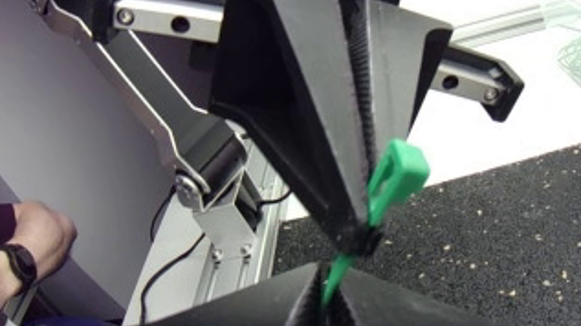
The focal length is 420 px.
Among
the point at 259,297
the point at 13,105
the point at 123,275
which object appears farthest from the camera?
the point at 123,275

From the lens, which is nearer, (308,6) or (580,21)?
(308,6)

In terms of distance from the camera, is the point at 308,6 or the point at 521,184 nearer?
the point at 308,6

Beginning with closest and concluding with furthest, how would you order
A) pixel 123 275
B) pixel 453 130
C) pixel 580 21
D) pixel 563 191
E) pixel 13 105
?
pixel 563 191 < pixel 580 21 < pixel 453 130 < pixel 13 105 < pixel 123 275

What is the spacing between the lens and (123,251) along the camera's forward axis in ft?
5.317

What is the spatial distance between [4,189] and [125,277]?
0.619 meters

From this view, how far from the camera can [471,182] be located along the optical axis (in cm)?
42.9

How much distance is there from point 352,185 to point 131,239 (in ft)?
5.860

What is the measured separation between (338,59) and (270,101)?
0.041m

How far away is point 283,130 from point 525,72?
0.590 m

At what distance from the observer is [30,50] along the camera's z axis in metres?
1.377

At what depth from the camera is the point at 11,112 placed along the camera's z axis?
1.255m

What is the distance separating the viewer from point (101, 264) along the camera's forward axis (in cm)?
148.8

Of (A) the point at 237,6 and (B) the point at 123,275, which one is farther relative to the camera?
(B) the point at 123,275

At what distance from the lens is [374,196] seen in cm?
7.2

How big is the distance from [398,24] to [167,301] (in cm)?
49.1

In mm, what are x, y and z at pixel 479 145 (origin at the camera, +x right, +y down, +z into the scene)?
(235, -22, 484)

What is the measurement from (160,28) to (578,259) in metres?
0.364

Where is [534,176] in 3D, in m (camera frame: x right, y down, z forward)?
(0.260, 0.015, 0.392)

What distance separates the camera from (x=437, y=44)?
0.400ft

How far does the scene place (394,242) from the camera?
413mm

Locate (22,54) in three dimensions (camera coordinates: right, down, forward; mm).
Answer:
(-1047, -415, 1337)

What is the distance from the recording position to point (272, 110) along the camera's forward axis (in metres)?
0.132
